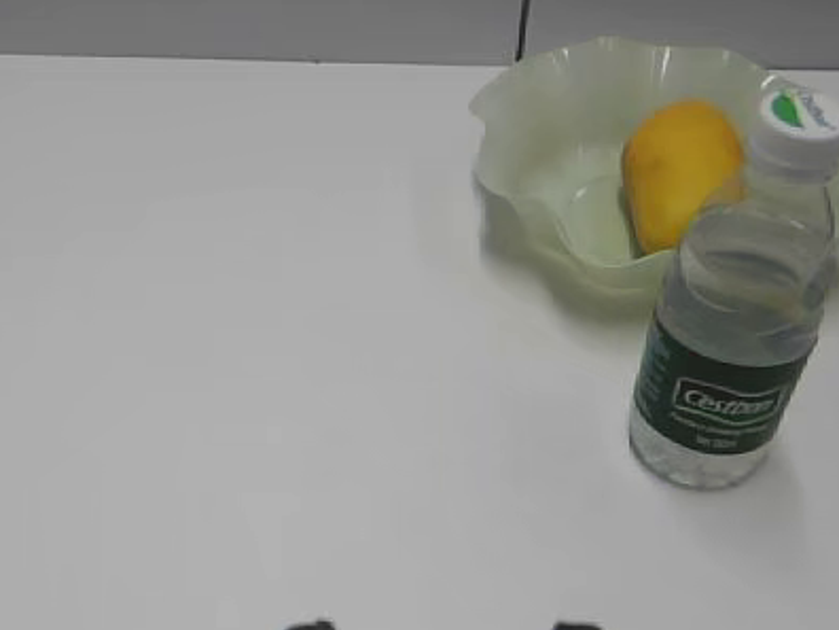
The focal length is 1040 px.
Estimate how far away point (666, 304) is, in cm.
40.9
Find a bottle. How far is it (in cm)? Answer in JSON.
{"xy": [744, 289], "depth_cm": 37.9}
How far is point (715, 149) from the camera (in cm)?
54.8
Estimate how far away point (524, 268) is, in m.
0.555
